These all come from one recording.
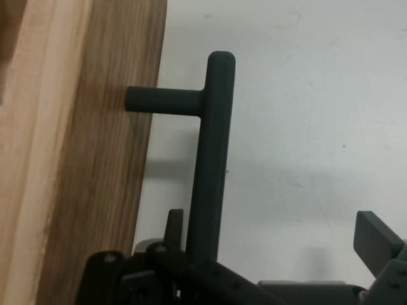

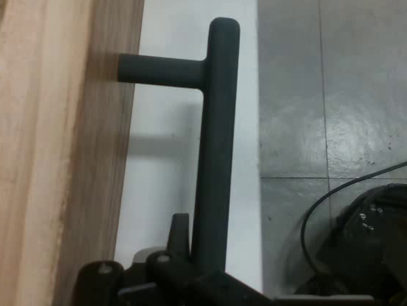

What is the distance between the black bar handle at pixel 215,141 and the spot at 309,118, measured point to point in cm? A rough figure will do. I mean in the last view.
78 centimeters.

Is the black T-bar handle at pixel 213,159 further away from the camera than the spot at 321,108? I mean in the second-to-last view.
No.

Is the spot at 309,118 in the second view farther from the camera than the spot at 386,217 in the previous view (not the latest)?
Yes.

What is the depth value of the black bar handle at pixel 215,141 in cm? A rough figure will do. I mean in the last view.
18 centimeters.

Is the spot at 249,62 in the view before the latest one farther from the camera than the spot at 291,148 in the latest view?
No.

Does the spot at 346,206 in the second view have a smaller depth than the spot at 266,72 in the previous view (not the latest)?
No.

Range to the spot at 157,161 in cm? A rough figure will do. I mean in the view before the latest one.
27 centimeters.

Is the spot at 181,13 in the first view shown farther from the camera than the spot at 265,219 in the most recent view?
No.

